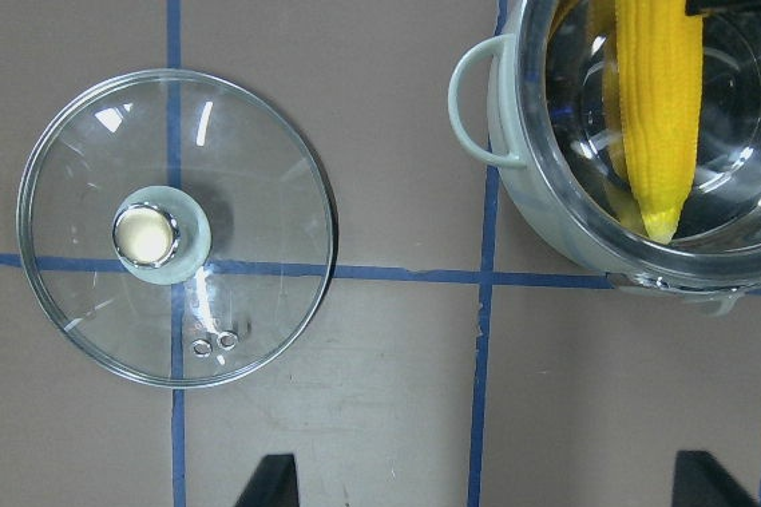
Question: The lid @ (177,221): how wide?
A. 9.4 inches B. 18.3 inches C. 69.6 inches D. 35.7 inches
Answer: A

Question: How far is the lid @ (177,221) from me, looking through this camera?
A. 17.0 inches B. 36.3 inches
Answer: A

